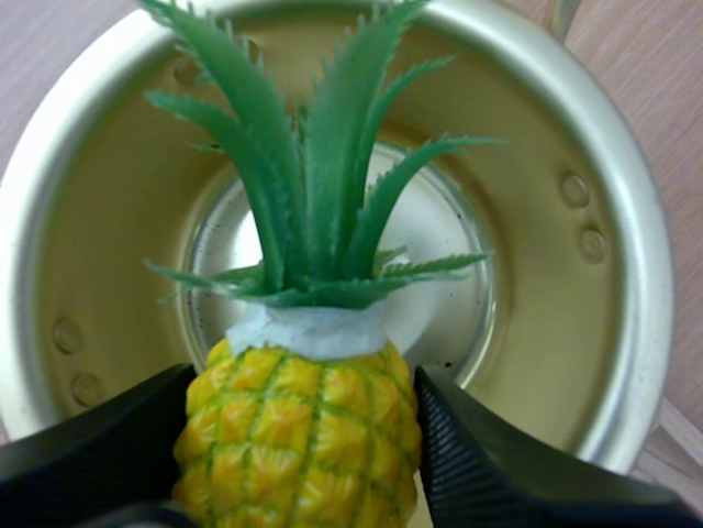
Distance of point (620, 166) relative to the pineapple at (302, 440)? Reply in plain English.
Roughly 9.0 cm in a straight line.
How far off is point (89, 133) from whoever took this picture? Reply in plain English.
10.5 cm from the camera.
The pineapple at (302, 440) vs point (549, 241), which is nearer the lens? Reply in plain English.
The pineapple at (302, 440).
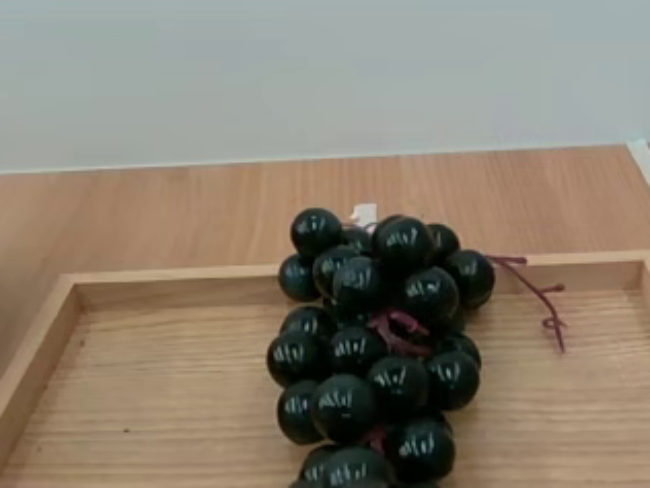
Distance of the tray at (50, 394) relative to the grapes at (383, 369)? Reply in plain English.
Roughly 14.2 cm in a straight line.
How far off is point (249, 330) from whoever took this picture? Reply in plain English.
33.9 cm from the camera.
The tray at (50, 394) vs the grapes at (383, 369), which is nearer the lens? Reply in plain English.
The grapes.
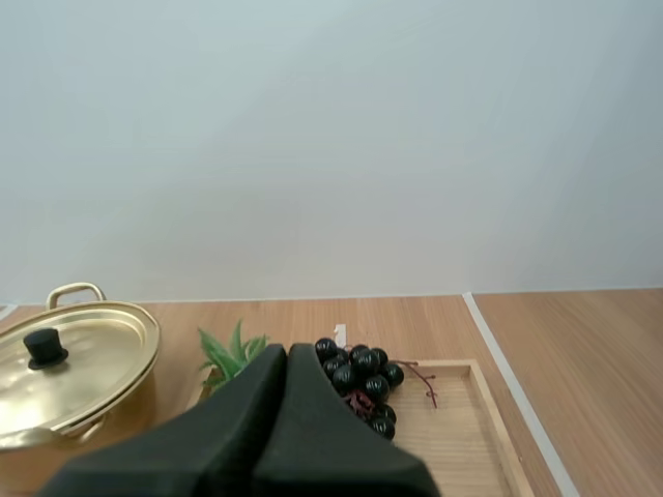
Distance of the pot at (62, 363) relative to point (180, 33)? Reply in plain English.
Roughly 32.3 cm in a straight line.
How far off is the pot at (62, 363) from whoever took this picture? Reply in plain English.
32.0 cm from the camera.
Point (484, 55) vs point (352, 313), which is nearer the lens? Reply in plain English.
Point (484, 55).
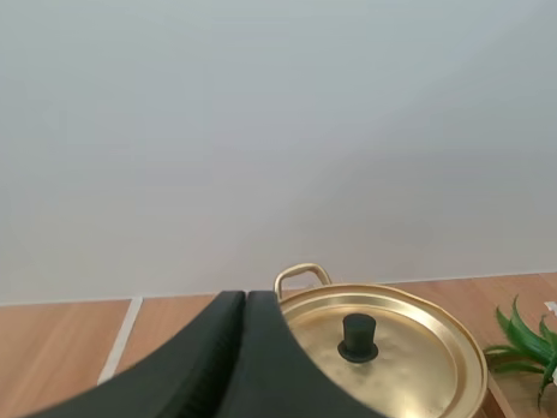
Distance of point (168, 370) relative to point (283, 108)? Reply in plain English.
Roughly 40.2 cm in a straight line.
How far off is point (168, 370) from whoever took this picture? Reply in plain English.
7.7 cm from the camera.
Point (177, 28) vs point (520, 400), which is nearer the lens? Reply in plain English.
Point (520, 400).
